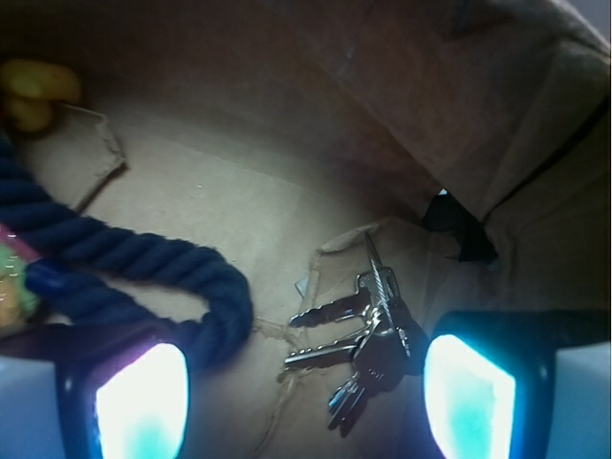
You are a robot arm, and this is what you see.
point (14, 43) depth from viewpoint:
12 cm
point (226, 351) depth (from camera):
11 cm
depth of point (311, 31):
11 cm
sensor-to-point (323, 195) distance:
15 cm
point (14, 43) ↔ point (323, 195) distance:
15 cm
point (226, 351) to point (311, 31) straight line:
11 cm
